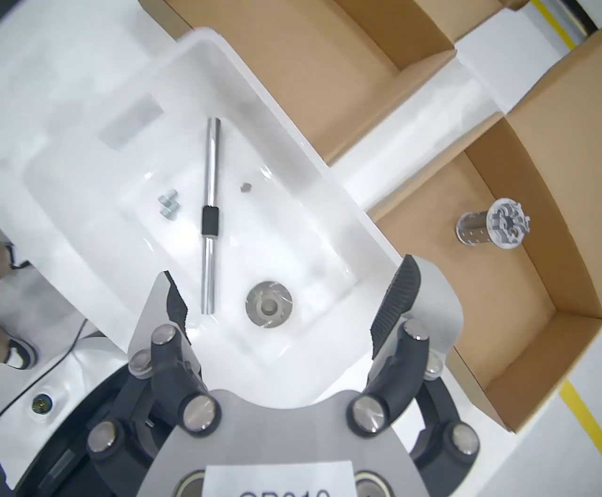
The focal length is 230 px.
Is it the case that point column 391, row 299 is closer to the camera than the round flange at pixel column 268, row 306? yes
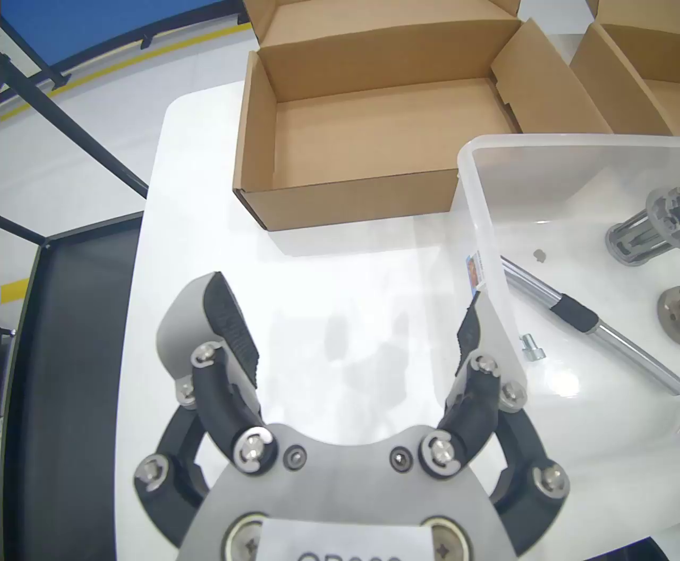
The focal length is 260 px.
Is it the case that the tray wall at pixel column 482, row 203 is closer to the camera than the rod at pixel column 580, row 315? yes
